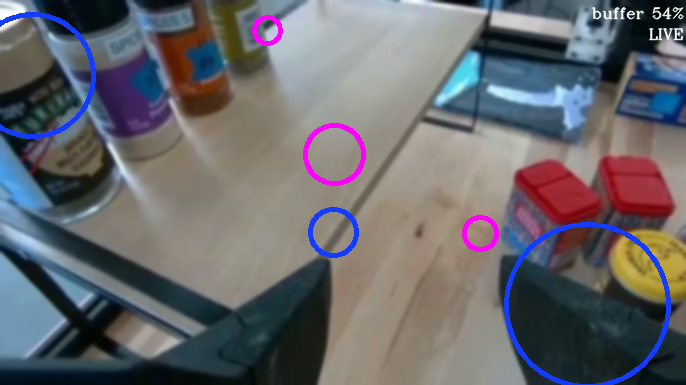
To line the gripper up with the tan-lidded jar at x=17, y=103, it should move 7.2in to the left and 1.1in up.
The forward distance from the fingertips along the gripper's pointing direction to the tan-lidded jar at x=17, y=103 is 4.6in.
